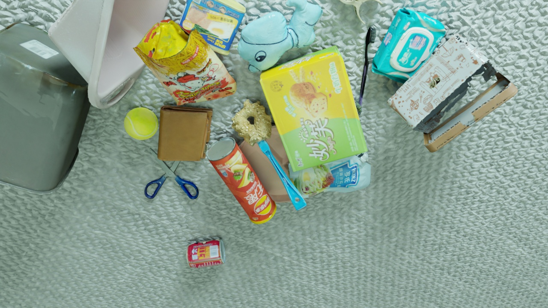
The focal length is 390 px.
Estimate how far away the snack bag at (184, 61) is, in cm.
69.8
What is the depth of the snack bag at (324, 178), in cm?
89.9
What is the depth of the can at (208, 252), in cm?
104.7
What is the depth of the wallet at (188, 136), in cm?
82.9
